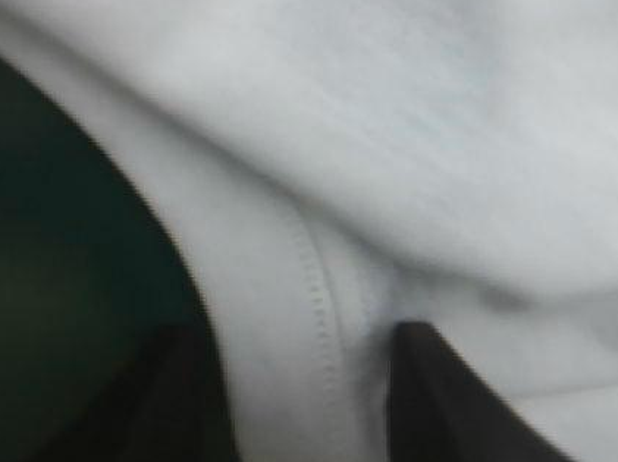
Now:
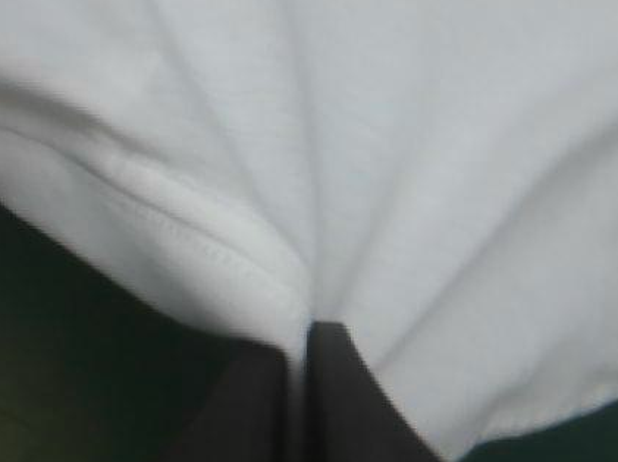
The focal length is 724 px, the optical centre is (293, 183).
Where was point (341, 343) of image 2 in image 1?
on the gripper
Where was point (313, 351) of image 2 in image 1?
on the gripper
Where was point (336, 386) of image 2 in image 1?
on the gripper
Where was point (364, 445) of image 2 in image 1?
on the gripper
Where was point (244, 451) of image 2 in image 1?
on the gripper
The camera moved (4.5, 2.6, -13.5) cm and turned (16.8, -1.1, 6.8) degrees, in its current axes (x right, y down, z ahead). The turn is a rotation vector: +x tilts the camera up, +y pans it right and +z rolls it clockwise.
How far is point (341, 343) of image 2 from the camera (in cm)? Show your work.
In image 1: it moves with the camera, so can't triangulate
Depth by eye: about 10.6 cm
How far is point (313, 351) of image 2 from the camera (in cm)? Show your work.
In image 1: it moves with the camera, so can't triangulate
Depth by eye: about 10.4 cm
